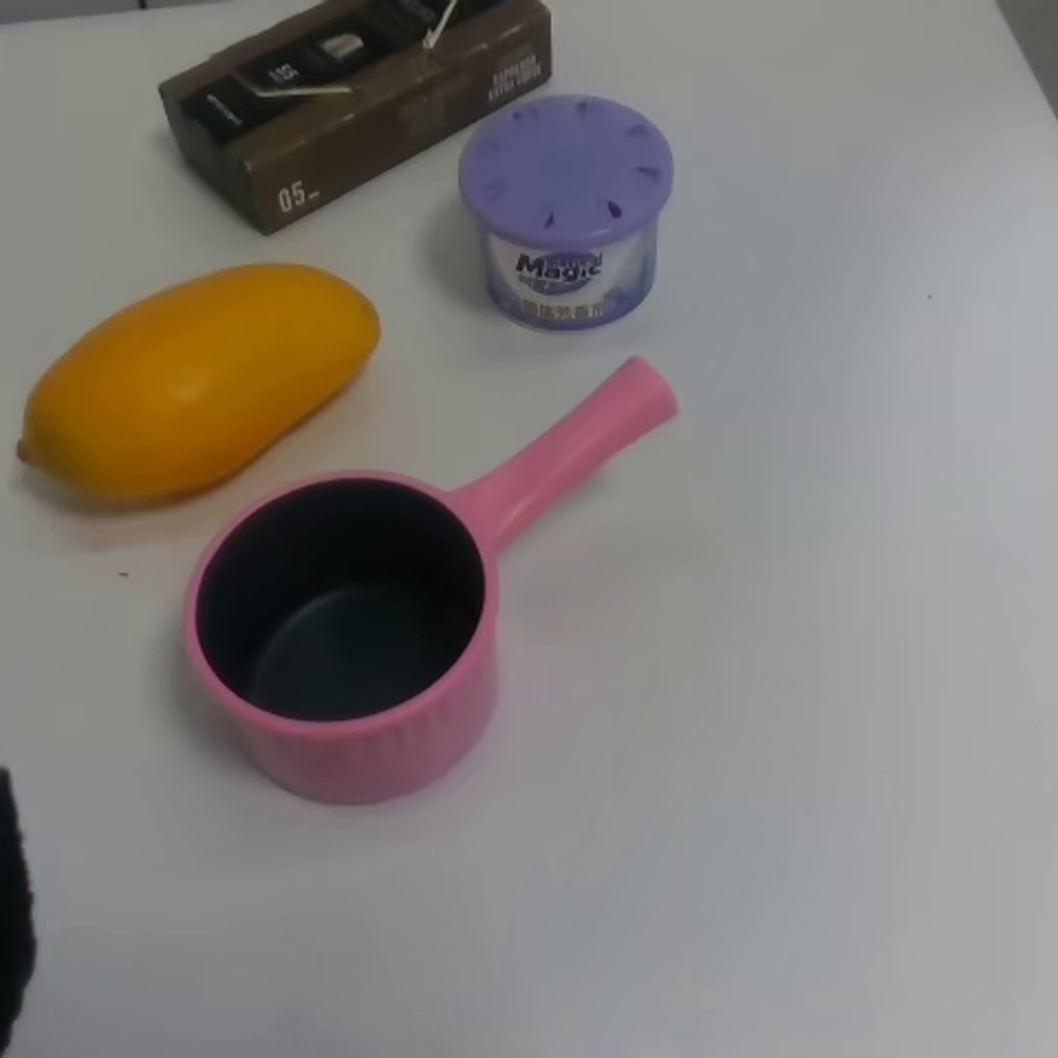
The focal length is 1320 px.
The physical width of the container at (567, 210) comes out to 66 mm.
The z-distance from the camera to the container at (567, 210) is 455 mm.
